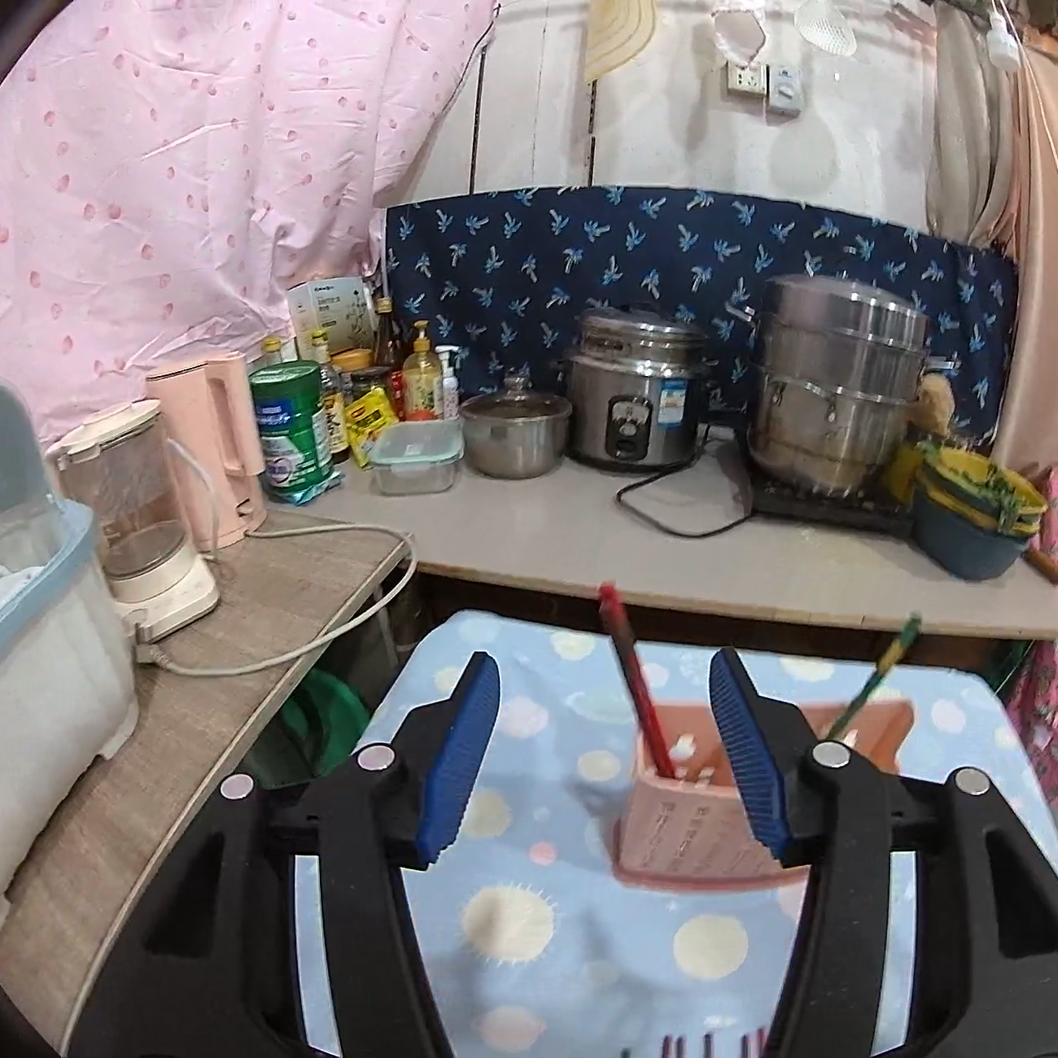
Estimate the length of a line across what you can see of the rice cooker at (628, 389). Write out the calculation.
Real size ≈ 22.7 cm
Edge pixels: (567, 384), (702, 396)
Size in the image = √((702 - 567)² + (396 - 384)²) = 136 px
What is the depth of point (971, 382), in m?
0.803
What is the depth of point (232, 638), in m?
0.386
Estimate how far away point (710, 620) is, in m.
0.578
